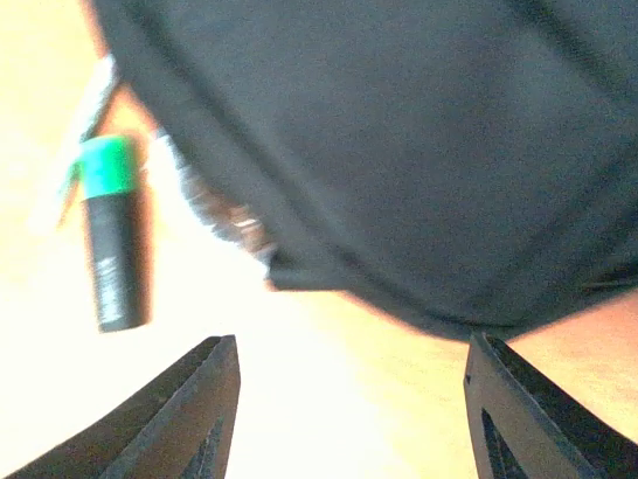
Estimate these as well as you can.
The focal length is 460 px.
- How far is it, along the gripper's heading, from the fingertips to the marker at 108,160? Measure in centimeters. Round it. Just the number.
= 16
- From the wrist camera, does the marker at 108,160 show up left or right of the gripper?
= left
